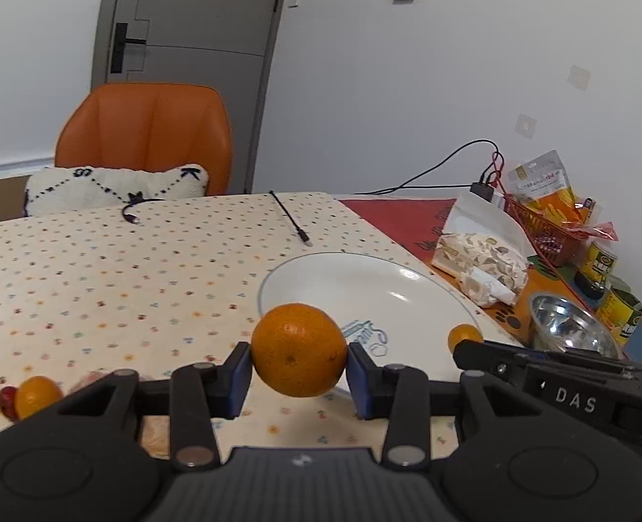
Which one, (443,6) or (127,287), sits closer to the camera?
(127,287)

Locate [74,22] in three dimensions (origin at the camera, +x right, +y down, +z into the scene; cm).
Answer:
(-103.0, -102.8, 100.9)

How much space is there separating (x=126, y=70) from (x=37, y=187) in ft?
3.067

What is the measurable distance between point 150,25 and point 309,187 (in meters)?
1.062

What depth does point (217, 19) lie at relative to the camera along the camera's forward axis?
1.380 m

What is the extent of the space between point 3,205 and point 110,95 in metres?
0.914

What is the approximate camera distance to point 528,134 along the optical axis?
769 mm

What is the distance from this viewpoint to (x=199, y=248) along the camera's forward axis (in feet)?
1.371

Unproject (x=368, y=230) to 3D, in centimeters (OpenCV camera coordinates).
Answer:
(7.6, -4.9, 56.7)

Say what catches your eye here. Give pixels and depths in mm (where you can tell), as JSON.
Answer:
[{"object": "red basket", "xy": [542, 231], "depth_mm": 673}, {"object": "orange chair", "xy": [145, 135], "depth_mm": 831}, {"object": "small fruit", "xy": [464, 335]}, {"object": "red fruit", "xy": [5, 396], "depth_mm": 157}, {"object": "white plate", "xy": [383, 281], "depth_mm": 392}]

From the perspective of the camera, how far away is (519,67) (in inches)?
29.09

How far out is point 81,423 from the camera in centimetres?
5.8

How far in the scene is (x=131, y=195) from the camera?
2.482ft

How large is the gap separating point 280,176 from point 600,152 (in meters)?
1.391

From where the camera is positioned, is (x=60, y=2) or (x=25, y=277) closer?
(x=25, y=277)

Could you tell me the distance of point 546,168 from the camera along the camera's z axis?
2.274 ft

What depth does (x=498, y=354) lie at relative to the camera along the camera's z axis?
0.540ft

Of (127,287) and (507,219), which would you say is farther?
(507,219)
